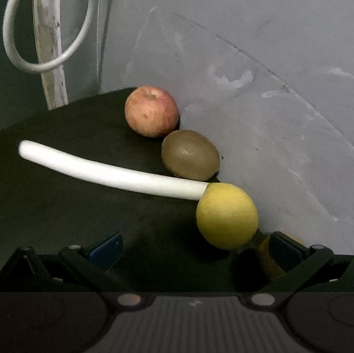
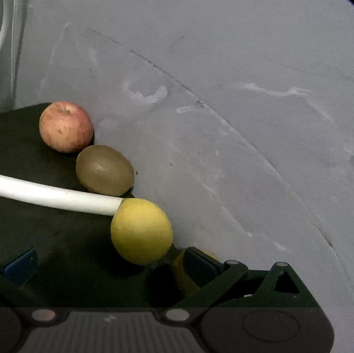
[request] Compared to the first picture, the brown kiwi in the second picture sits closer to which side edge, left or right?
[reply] left
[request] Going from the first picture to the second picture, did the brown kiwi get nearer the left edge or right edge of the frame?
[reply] left edge
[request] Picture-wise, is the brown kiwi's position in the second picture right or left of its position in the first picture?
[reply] left
